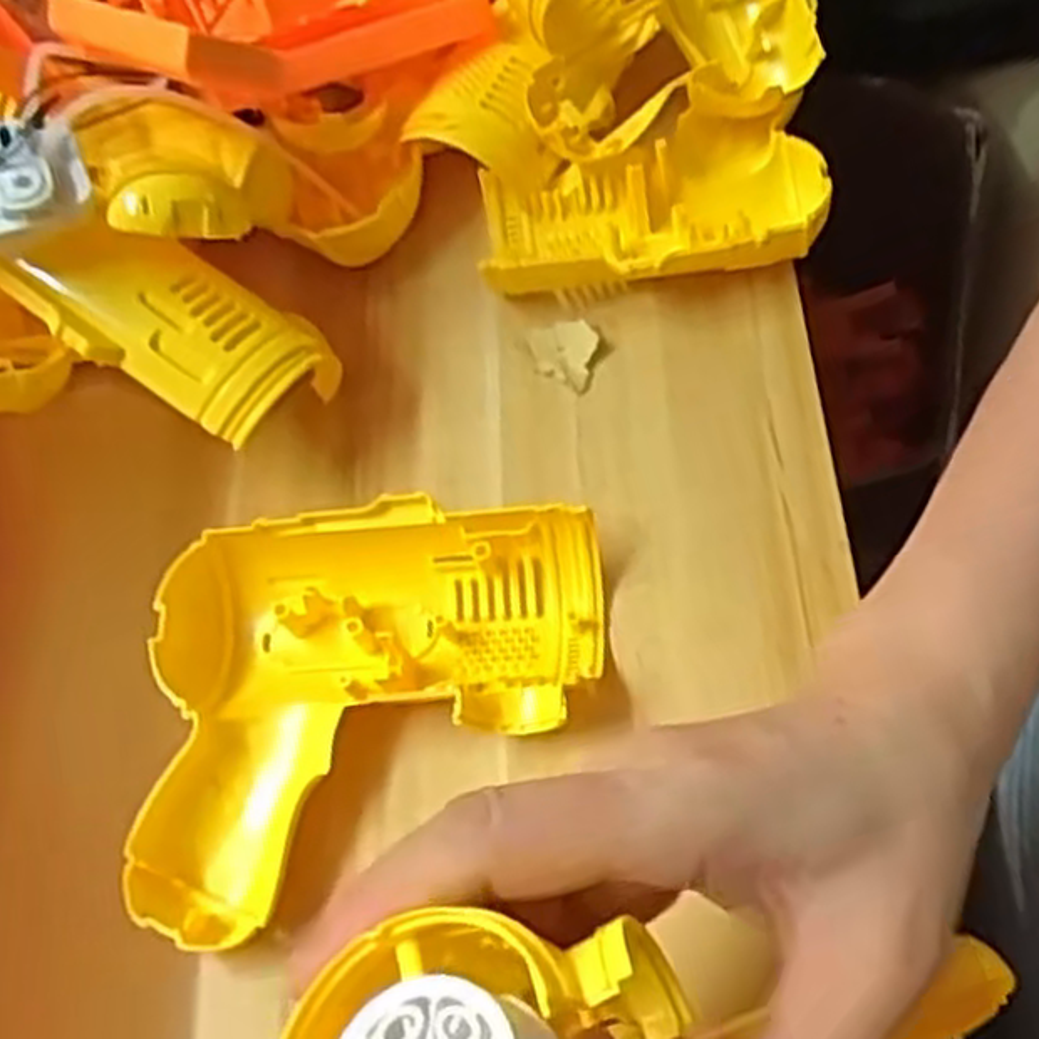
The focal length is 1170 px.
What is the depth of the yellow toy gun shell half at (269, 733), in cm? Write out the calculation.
Endpoints: (122, 861), (597, 532)
Actual size ≈ 17.0 cm
Apparent size = sqrt((597 - 122)^2 + (861 - 532)^2) = 578 px
Distance from the camera = focal length * actual size / apparent size = 1170 * 17.0 / 578 = 34.4 cm
